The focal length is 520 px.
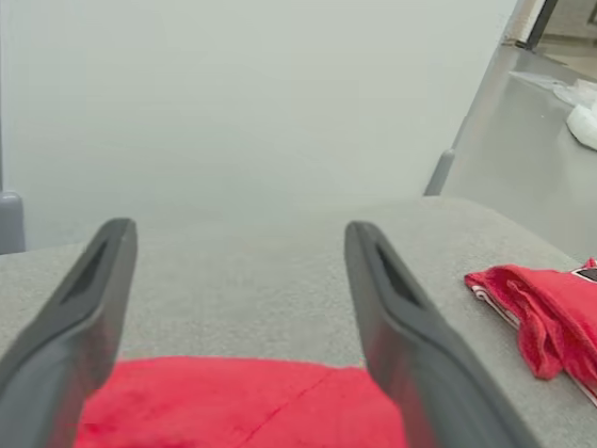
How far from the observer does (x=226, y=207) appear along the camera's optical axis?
0.924m

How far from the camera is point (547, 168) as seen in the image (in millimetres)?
2235

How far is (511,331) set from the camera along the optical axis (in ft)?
1.548

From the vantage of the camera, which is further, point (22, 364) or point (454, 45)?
point (454, 45)

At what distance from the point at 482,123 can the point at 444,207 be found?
6.449 ft

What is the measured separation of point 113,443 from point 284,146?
749mm

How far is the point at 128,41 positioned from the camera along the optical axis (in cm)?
64.7

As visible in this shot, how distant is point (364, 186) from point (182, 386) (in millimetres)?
919

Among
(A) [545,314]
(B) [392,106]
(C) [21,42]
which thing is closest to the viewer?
(A) [545,314]

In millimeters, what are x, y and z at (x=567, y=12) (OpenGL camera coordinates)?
(1930, 1535, -3980)

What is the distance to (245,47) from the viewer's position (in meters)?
0.761

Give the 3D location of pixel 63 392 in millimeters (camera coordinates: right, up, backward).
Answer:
(-32, -23, -68)

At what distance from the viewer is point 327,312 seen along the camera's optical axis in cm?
42.3

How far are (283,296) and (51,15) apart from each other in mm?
437

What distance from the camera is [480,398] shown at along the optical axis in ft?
0.241

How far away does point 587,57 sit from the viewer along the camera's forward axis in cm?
410.0

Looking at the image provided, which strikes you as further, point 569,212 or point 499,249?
point 569,212

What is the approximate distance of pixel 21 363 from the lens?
67mm

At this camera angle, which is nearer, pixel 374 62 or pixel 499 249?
pixel 499 249

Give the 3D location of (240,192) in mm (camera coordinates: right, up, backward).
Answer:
(-104, 57, -925)

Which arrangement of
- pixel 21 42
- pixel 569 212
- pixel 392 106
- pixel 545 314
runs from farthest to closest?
pixel 569 212 → pixel 392 106 → pixel 21 42 → pixel 545 314

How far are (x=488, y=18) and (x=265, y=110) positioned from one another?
1.697ft

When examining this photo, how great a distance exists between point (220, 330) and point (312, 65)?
1.961ft
